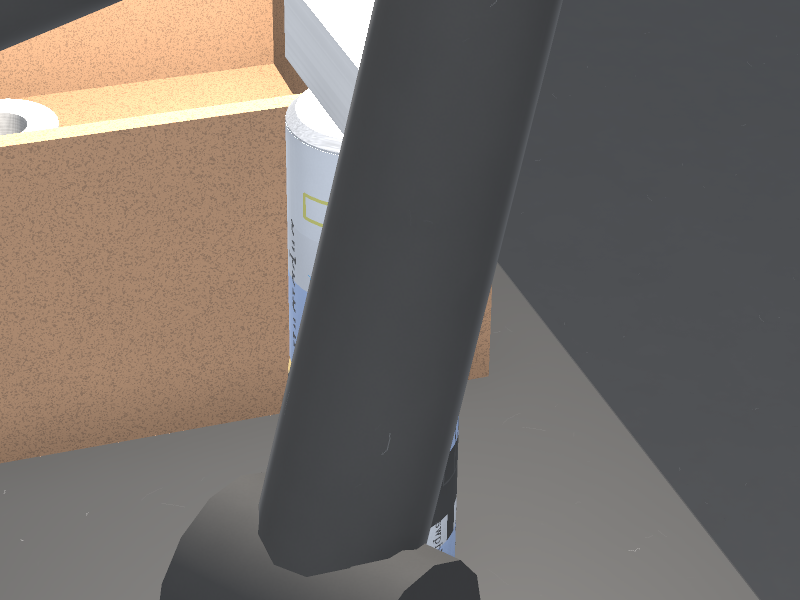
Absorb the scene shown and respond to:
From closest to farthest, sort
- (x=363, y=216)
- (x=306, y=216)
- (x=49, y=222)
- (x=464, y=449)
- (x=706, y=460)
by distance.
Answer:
(x=363, y=216), (x=306, y=216), (x=49, y=222), (x=464, y=449), (x=706, y=460)

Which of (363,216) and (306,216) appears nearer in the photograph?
(363,216)

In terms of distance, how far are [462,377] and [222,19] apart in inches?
29.08

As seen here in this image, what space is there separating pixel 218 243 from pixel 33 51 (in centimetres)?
37.7

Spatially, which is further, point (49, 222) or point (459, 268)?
point (49, 222)

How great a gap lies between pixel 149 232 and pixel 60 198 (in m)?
0.047

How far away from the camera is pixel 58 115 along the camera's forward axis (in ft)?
4.586

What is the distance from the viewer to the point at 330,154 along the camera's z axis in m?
0.894

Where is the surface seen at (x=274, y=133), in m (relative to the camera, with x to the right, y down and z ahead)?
(-0.058, -0.077, 1.055)

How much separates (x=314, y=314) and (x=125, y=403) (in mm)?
397

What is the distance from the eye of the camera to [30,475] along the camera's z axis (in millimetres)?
1094

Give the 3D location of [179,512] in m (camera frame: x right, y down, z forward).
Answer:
(-0.103, 0.099, 1.071)

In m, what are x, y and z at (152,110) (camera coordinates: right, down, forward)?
(-0.151, -0.116, 1.405)

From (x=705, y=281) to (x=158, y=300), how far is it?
2023mm

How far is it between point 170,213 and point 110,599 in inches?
7.06

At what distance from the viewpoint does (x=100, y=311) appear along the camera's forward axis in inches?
42.34

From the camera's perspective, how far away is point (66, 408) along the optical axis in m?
1.097

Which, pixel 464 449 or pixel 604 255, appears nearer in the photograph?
pixel 464 449

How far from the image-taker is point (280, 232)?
1084 mm

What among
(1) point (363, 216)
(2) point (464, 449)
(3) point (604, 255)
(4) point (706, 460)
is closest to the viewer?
(1) point (363, 216)

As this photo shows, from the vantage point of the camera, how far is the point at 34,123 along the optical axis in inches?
53.09

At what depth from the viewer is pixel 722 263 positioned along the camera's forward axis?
307.7 centimetres

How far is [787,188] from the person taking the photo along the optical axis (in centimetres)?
325.2
